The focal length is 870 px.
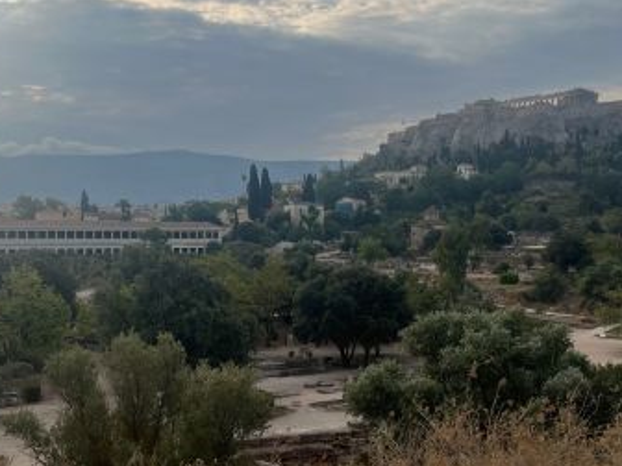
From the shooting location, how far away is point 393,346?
135ft

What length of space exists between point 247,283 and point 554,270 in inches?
825

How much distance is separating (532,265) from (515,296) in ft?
37.6

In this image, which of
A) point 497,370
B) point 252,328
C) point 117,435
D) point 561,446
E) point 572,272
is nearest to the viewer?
point 561,446

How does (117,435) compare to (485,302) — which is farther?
(485,302)

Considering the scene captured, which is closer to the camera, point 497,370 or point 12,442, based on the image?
point 497,370

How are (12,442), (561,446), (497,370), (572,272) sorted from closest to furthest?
1. (561,446)
2. (497,370)
3. (12,442)
4. (572,272)

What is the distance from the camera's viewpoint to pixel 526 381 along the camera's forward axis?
17427 mm

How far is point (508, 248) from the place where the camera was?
247 feet

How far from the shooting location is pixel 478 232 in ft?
230

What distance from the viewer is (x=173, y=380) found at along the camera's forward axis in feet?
49.0

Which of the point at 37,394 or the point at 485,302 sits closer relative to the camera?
the point at 37,394

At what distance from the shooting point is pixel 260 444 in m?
18.6

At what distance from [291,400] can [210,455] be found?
50.4 feet

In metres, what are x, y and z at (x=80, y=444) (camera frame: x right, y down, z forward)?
(-3.50, 3.22, 13.16)

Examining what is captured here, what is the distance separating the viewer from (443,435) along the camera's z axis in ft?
21.2

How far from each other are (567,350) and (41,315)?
21464mm

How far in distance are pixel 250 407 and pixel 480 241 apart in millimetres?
58159

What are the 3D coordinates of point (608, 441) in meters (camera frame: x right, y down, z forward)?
(2.36, 1.65, 6.98)

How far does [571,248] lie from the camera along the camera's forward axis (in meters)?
57.4

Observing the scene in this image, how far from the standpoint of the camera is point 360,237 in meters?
78.0

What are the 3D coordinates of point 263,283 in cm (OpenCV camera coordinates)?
(-228, 246, 4192)

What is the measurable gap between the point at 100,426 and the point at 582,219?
68593 millimetres
